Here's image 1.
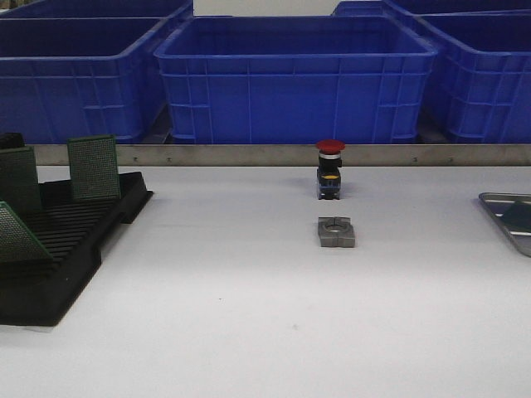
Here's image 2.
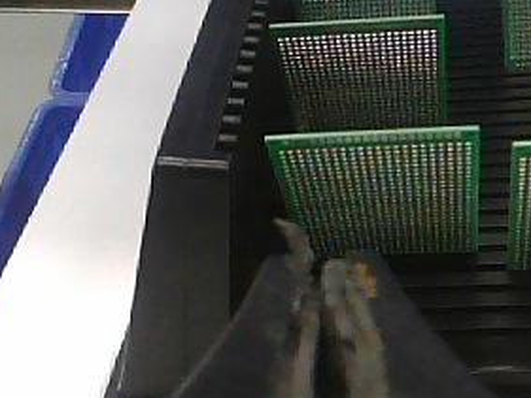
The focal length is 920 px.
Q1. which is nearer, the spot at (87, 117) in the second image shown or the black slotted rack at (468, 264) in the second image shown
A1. black slotted rack at (468, 264) in the second image shown

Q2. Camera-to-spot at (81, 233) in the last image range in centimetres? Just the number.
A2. 37.2

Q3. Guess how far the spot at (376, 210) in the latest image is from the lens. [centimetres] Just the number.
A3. 28.8

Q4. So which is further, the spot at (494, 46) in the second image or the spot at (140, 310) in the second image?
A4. spot at (494, 46) in the second image

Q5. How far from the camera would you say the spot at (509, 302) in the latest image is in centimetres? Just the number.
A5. 28.9

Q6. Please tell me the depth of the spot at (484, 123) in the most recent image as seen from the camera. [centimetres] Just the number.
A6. 37.1

